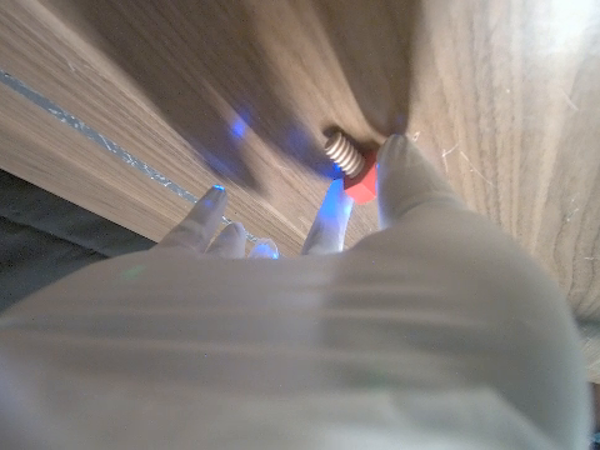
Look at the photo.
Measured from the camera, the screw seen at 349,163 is 0.147 meters away.
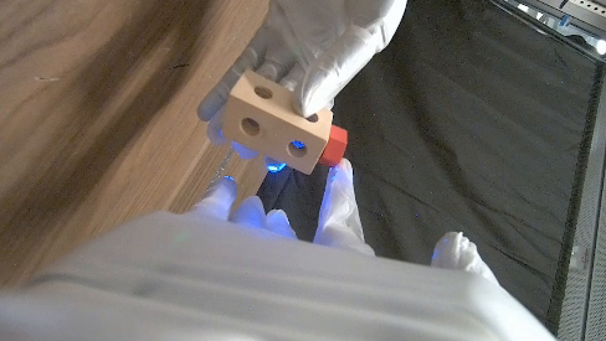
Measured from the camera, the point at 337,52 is 0.198 meters away.
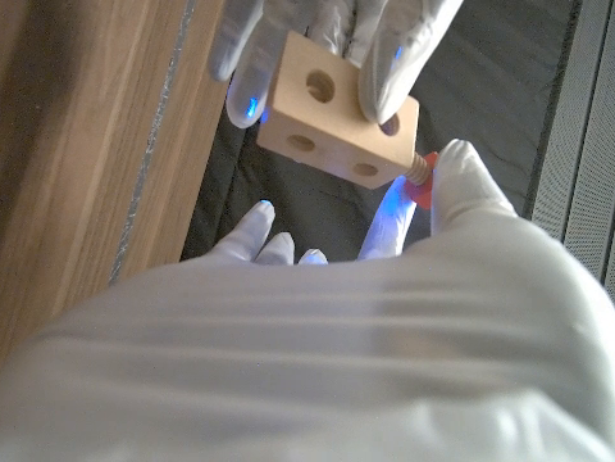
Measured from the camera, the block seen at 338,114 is 0.117 meters away.
